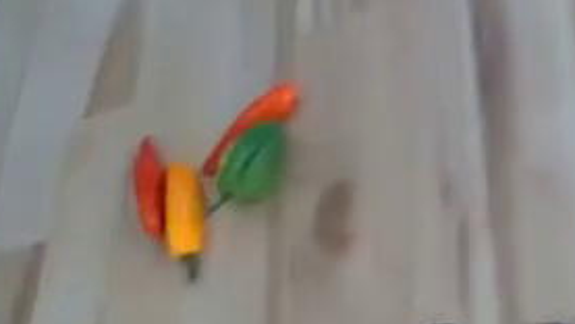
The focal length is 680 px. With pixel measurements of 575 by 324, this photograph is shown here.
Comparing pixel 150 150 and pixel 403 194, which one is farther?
pixel 150 150

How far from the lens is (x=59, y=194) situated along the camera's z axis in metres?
0.371

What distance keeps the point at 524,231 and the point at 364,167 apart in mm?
76

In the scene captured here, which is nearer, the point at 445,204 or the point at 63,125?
the point at 445,204

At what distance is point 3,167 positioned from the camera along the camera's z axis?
0.406m

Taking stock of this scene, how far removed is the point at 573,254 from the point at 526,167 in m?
0.041

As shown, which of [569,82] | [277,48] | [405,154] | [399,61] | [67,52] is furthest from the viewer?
[67,52]

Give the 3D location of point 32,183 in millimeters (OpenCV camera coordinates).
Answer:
(-127, 13, 386)

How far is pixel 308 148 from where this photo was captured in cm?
30.3

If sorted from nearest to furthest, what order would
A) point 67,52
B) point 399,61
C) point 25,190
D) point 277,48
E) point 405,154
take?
point 405,154, point 399,61, point 277,48, point 25,190, point 67,52

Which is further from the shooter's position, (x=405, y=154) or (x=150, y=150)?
(x=150, y=150)

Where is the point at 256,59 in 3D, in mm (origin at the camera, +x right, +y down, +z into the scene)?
(-13, -49, 348)

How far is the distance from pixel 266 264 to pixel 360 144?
0.064m

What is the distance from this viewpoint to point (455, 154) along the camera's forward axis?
262 millimetres

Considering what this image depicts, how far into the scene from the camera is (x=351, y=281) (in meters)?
0.259

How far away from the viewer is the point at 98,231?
344 mm

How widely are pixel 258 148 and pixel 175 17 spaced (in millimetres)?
132

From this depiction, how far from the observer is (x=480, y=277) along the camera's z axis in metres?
0.231

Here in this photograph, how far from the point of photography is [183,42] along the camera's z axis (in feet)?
1.252

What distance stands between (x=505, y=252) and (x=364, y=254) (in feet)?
0.187

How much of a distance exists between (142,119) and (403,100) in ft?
0.472

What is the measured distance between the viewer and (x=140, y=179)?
33.2 cm

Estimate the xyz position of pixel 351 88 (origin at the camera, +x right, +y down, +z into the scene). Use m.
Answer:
(0.030, -0.033, 0.307)
